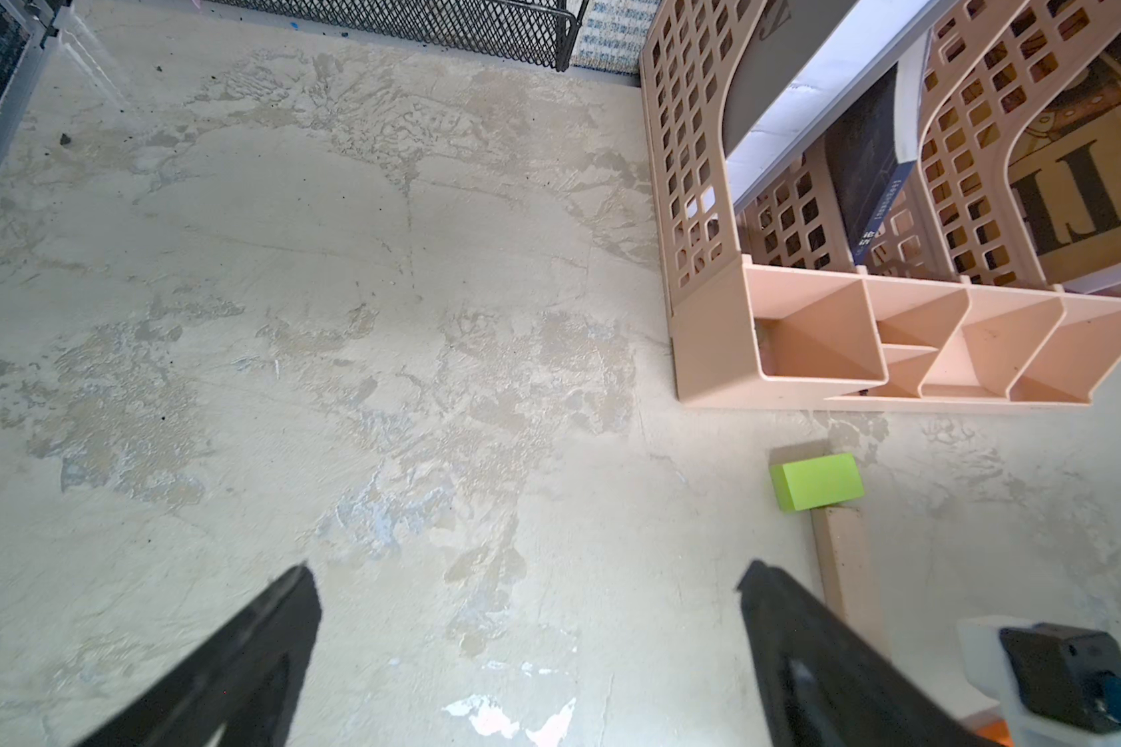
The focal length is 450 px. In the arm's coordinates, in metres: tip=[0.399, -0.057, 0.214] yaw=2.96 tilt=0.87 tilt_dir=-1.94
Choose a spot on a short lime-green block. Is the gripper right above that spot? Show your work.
Short lime-green block: at (817, 482)
Going straight down, the gripper lands at: (478, 550)
Gap right in the picture ≈ 0.233 m
Gap up in the picture ≈ 0.039 m
Picture right, in the arm's axes = (cos(yaw), sin(yaw)) = (cos(2.96), sin(2.96)) = (-0.984, 0.181)
Picture up, in the arm's axes = (-sin(yaw), cos(yaw)) = (-0.181, -0.984)
Move = gap right * picture right + gap up * picture up = 0.233 * (-0.984, 0.181) + 0.039 * (-0.181, -0.984) = (-0.236, 0.004) m
Goal = tip + move = (0.399, -0.057) + (-0.236, 0.004) = (0.163, -0.053) m
Distance to move = sqrt((-0.236)^2 + 0.004^2) = 0.236 m
Lined up (within 0.02 m)? 0.236 >= 0.02, so no
